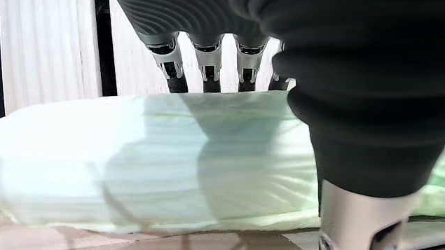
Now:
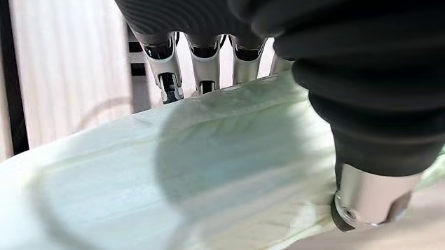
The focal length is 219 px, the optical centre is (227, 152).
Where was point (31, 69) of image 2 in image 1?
[16, 85]
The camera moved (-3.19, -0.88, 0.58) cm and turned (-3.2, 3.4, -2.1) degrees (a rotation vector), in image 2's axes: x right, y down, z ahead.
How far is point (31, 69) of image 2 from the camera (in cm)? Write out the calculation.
In image 1: (16, 85)
Lens distortion: small
Corrected for the turn = (16, 85) rotated by (3.2, -3.4, 2.1) degrees = (-12, 58)
Disparity in x = -12 - 31 = -43 px
Pixels from centre = -12 - 227 = -239 px
Depth = (focal length * move right - pixels from centre * move ahead) / disparity = (219 * (-3.19) - (-239) * 0.58) / (-43) = (-698.61 - (-138.62)) / (-43) = -559.99 / (-43) = 13.0 cm
